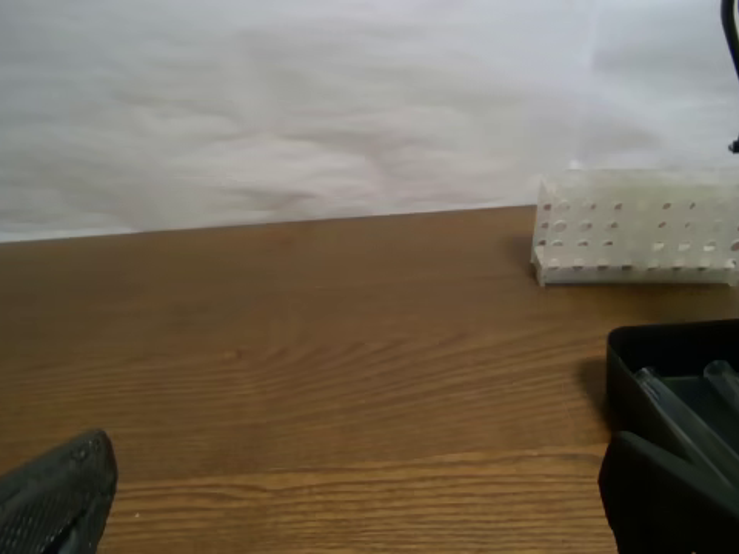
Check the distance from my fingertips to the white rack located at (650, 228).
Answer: 44.8 cm
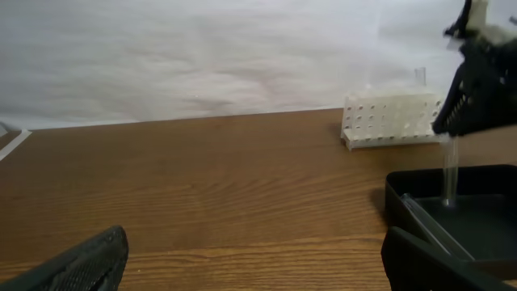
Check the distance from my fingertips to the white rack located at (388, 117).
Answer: 43.0 cm
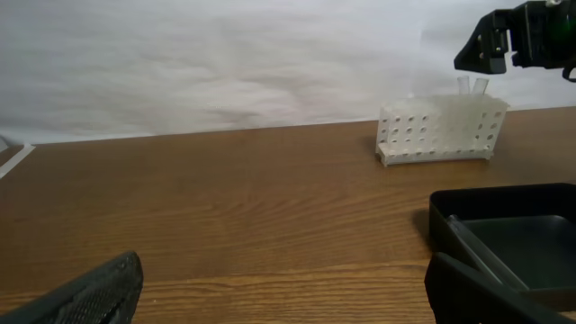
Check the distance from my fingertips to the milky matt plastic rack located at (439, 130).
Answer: 43.7 cm
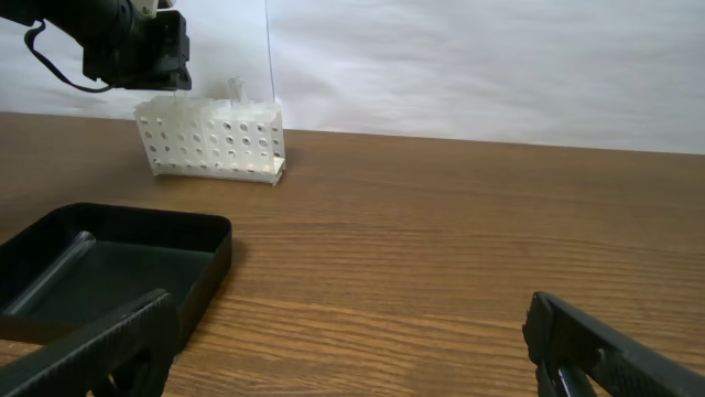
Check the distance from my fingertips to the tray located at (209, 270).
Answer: 22.6 cm
